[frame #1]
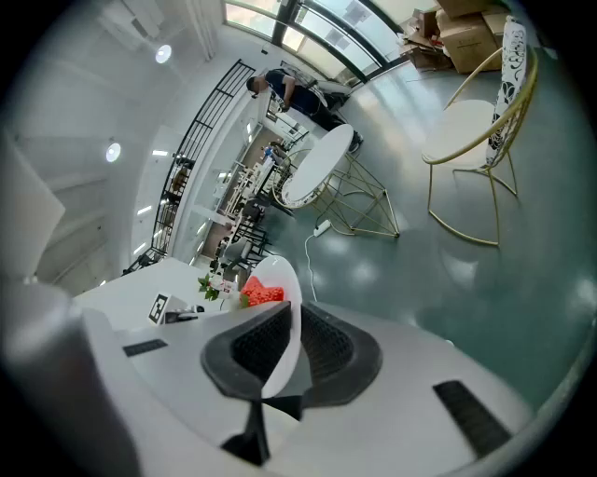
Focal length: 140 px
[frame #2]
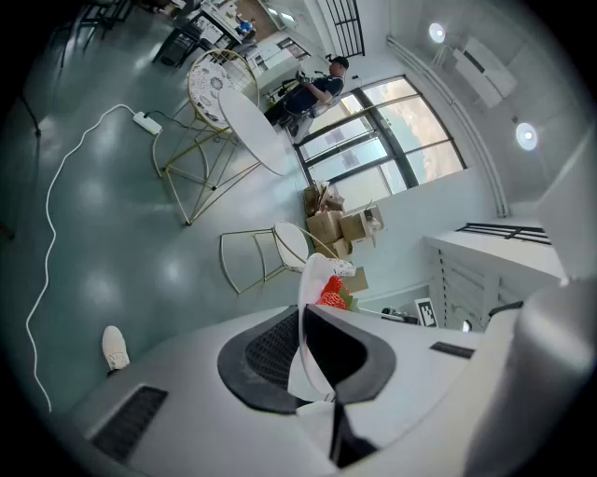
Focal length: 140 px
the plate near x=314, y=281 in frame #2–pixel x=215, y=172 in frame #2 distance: 1.32 m
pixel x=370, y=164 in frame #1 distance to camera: 1.27 m
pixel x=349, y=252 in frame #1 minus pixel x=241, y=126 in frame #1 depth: -3.37 m
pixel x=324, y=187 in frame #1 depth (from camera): 0.93 m
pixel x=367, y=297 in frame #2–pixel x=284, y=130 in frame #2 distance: 5.47 m
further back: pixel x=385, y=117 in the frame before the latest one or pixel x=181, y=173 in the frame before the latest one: Pixel x=181, y=173 in the frame before the latest one
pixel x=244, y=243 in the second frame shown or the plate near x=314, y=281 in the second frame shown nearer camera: The plate near x=314, y=281 in the second frame shown
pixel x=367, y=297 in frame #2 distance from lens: 3.50 m
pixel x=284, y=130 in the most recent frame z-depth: 3.68 m
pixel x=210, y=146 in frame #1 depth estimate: 3.70 m
